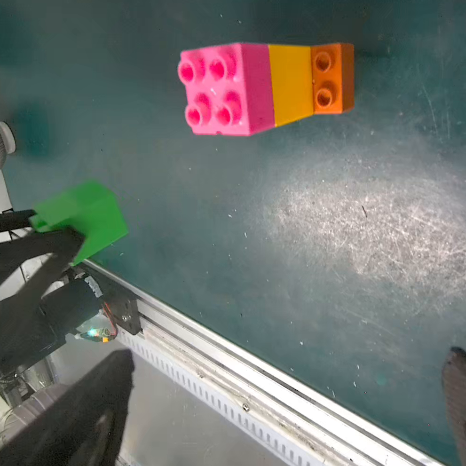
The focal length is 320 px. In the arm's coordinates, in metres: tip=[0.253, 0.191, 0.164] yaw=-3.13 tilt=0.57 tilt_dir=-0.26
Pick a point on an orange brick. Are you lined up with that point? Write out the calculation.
Orange brick: at (330, 57)
Going straight down, the gripper lands at: (396, 206)
Offset right in the picture ≈ -0.027 m
Offset up in the picture ≈ 0.088 m
Picture right, in the arm's axes = (cos(yaw), sin(yaw)) = (cos(-3.13), sin(-3.13)) = (-1.000, -0.012)
Picture up, in the arm's axes = (-sin(yaw), cos(yaw)) = (0.012, -1.000)
Move = offset right × picture right + offset up × picture up = -0.027 × (-1.000, -0.012) + 0.088 × (0.012, -1.000) = (0.028, -0.088) m
New position = tip + move = (0.253, 0.191) + (0.028, -0.088) = (0.281, 0.103) m
Distance to move = √(0.028² + (-0.088)²) = 0.092 m
Lined up (within 0.02 m)? 0.092 ≥ 0.02, so no
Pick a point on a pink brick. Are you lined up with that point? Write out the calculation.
Pink brick: at (223, 74)
Going straight down, the gripper lands at: (396, 206)
Offset right in the picture ≈ -0.049 m
Offset up in the picture ≈ 0.080 m
Picture right, in the arm's axes = (cos(yaw), sin(yaw)) = (cos(-3.13), sin(-3.13)) = (-1.000, -0.012)
Picture up, in the arm's axes = (-sin(yaw), cos(yaw)) = (0.012, -1.000)
Move = offset right × picture right + offset up × picture up = -0.049 × (-1.000, -0.012) + 0.080 × (0.012, -1.000) = (0.050, -0.079) m
New position = tip + move = (0.253, 0.191) + (0.050, -0.079) = (0.303, 0.112) m
Distance to move = √(0.050² + (-0.079)²) = 0.093 m
Lined up (within 0.02 m)? 0.093 ≥ 0.02, so no
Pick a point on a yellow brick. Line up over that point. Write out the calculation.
Yellow brick: at (289, 59)
Going straight down, the gripper lands at: (396, 206)
Offset right in the picture ≈ -0.039 m
Offset up in the picture ≈ 0.086 m
Picture right, in the arm's axes = (cos(yaw), sin(yaw)) = (cos(-3.13), sin(-3.13)) = (-1.000, -0.012)
Picture up, in the arm's axes = (-sin(yaw), cos(yaw)) = (0.012, -1.000)
Move = offset right × picture right + offset up × picture up = -0.039 × (-1.000, -0.012) + 0.086 × (0.012, -1.000) = (0.040, -0.086) m
New position = tip + move = (0.253, 0.191) + (0.040, -0.086) = (0.293, 0.105) m
Distance to move = √(0.040² + (-0.086)²) = 0.095 m
Already lined up (within 0.02 m)? 0.095 ≥ 0.02, so no
